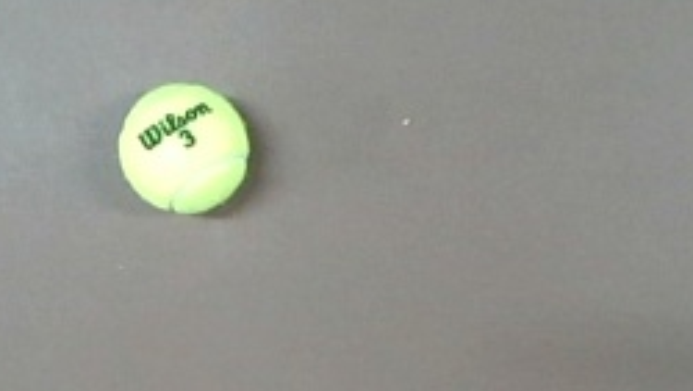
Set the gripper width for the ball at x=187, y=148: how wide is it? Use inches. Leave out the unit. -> 2.7
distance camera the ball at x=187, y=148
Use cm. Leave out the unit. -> 54.6
